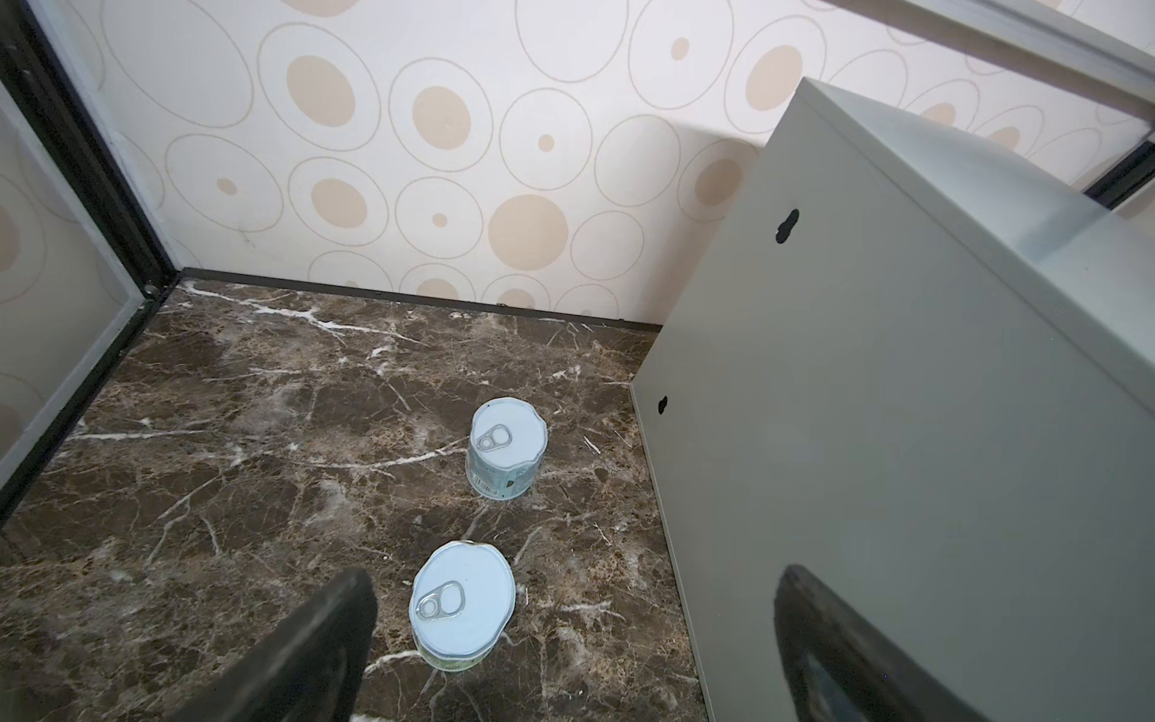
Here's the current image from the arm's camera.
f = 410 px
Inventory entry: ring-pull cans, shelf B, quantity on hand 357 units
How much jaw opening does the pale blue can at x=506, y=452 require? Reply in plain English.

It measures about 7.0 cm.

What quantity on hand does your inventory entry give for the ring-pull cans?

The entry gives 357 units on hand.

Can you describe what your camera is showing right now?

Two small ring-pull cans stand on a dark brown marbled surface beside a large grey box-like unit, with a circle-patterned wall behind and my dark gripper fingers at the bottom edge.

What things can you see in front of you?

Two cans, a grey box-like unit, a marbled surface, a patterned wall, gripper fingers

